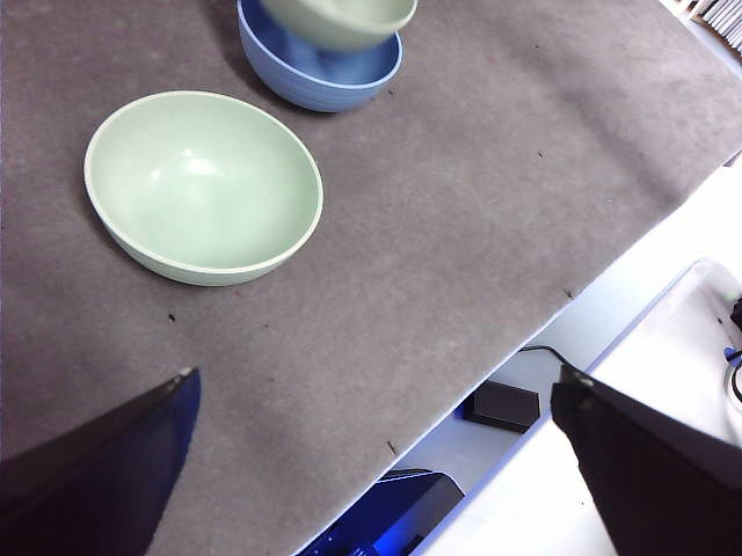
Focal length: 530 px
If the pale green bowl at <202, 184> were pushed directly away from the centre of the photo, which way would it move in the image, left or right?
left
To push the pale green bowl at <202, 184> aside, should the gripper travel along the right or left part of the frame?
left
